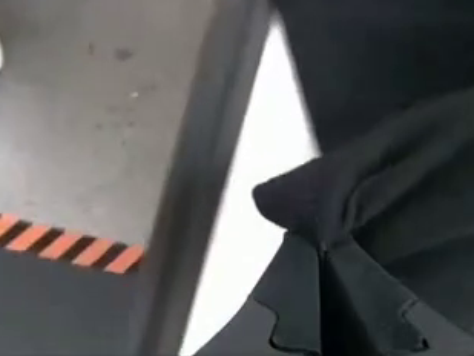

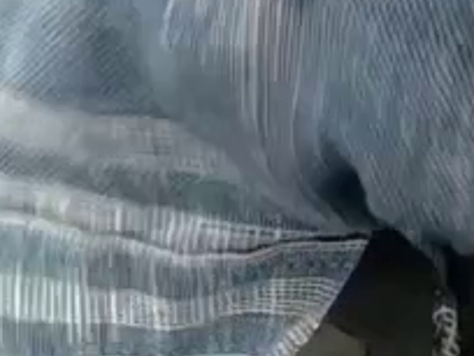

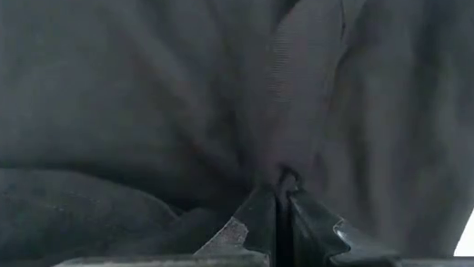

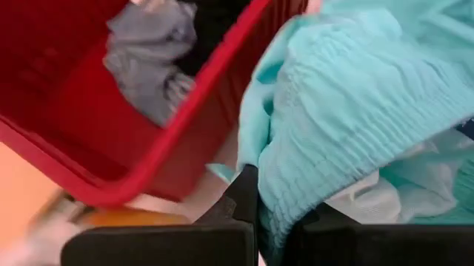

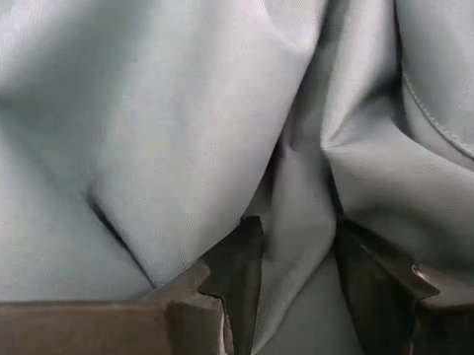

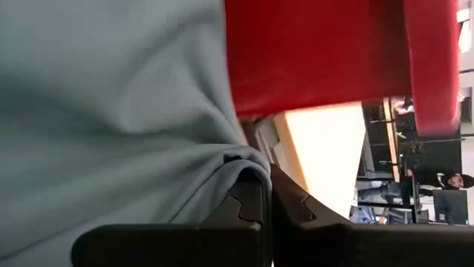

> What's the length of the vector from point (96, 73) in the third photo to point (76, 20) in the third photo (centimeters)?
approx 2.4 cm
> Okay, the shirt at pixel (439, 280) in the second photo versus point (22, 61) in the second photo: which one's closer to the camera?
The closer one is the shirt at pixel (439, 280) in the second photo.
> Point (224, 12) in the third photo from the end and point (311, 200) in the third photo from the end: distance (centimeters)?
approx 45.7 cm
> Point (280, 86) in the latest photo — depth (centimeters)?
It's roughly 16.9 cm from the lens.
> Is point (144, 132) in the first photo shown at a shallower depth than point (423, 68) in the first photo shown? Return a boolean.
false
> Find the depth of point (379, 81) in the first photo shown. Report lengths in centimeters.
Point (379, 81) in the first photo shown sits about 17.9 cm away.
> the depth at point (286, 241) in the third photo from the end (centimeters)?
Maybe 6.9 cm.
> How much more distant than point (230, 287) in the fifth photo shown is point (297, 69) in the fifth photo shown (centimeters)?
Point (297, 69) in the fifth photo shown is farther by 3.2 cm.
